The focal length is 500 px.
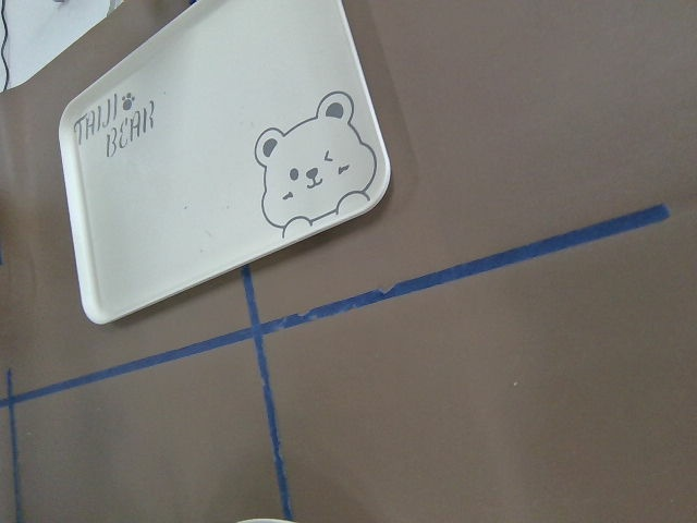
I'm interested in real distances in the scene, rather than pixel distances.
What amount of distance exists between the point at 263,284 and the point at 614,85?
0.308 m

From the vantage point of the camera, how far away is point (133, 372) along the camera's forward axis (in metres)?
0.522

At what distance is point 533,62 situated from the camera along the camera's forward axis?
1.141 feet

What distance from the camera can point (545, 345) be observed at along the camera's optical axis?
13.10 inches

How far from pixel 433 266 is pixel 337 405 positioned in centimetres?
13.7

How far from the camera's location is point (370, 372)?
1.287 ft

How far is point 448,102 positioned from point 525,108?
0.187 feet

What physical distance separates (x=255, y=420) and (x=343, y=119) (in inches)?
10.63

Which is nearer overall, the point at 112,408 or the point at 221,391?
the point at 221,391

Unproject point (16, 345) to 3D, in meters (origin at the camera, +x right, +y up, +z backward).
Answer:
(-0.418, -0.108, -0.630)

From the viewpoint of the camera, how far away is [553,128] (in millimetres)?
339

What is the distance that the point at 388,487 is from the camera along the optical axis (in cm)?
37.8

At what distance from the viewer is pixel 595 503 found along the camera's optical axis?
12.28 inches

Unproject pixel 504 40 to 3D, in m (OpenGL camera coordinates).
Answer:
(0.110, 0.156, -0.359)

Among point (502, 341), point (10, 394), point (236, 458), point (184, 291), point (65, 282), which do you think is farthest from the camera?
point (10, 394)

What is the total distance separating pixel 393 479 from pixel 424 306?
0.433 ft

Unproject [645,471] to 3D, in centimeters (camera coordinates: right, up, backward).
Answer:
(17.7, -12.7, -30.1)

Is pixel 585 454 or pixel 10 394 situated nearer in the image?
pixel 585 454

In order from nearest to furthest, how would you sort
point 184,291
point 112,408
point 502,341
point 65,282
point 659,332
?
point 659,332, point 502,341, point 184,291, point 112,408, point 65,282

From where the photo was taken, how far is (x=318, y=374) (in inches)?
16.34

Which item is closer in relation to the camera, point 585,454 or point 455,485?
point 585,454

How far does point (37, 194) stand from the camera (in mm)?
631

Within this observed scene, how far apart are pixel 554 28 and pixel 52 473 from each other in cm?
67.0
